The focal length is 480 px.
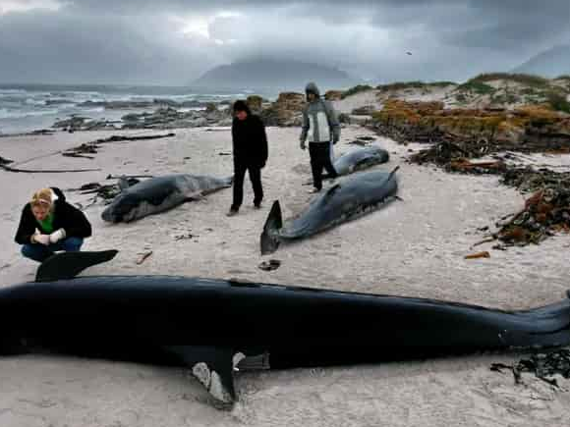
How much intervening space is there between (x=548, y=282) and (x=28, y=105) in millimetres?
47694

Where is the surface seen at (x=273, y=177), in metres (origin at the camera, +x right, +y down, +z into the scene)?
(-0.26, -0.83, 10.92)

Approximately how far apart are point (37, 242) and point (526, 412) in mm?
4736

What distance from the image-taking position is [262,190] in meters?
8.91

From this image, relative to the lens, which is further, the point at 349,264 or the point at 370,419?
the point at 349,264

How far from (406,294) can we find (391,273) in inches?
22.4

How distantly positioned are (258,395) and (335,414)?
567 mm

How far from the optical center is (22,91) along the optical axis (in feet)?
243

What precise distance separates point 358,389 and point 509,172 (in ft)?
24.4

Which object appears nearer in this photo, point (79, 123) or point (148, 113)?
point (79, 123)

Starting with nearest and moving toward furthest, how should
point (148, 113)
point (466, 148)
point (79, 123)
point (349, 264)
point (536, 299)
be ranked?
point (536, 299) < point (349, 264) < point (466, 148) < point (79, 123) < point (148, 113)

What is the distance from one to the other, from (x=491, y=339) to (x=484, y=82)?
1180 inches

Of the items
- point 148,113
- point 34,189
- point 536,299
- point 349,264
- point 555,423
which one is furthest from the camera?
point 148,113

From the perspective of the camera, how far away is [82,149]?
50.8 feet

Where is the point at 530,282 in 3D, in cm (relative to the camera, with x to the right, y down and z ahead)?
(246, 69, 496)

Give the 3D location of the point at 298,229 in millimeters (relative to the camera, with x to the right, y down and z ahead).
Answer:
(179, 217, 6632)

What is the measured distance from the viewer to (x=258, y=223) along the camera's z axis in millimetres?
7469

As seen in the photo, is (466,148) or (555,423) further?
(466,148)

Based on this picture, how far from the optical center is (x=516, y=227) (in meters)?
6.37

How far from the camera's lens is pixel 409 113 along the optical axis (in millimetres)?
19631

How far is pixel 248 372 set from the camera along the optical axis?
3645mm

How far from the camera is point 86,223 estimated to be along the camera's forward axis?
17.2ft

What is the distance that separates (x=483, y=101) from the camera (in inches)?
1071
